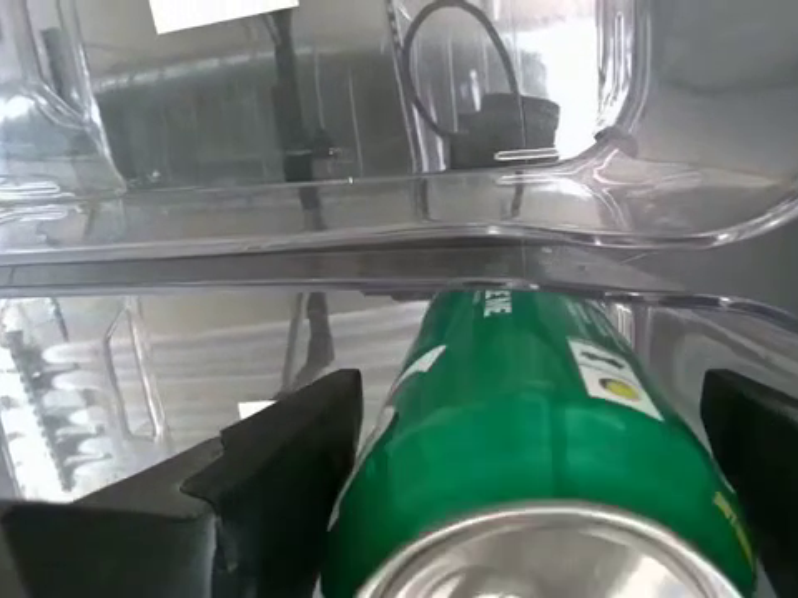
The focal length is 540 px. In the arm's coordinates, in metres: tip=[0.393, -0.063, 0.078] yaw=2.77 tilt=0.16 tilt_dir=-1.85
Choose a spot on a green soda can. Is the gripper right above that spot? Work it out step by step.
Green soda can: pixel (539, 465)
Spot straight below the gripper: (533, 391)
Gap right in the image ≈ -0.003 m
Gap up in the image ≈ 0.007 m (measured in the arm's xy plane; from this camera angle, the point appears below the landing spot)
Image right, in the arm's axes = (cos(yaw), sin(yaw)) = (cos(2.77), sin(2.77)) = (-0.932, 0.363)
Image up, in the arm's axes = (-sin(yaw), cos(yaw)) = (-0.363, -0.932)
Move = gap right * image right + gap up * image up = -0.003 * (-0.932, 0.363) + 0.007 * (-0.363, -0.932) = (0.000, -0.008) m
Goal = tip + move = (0.393, -0.063) + (0.000, -0.008) = (0.393, -0.071) m
Length of the move = sqrt(0.000^2 + (-0.008)^2) = 0.008 m
Lined up (within 0.02 m)? 0.008 < 0.02, so yes
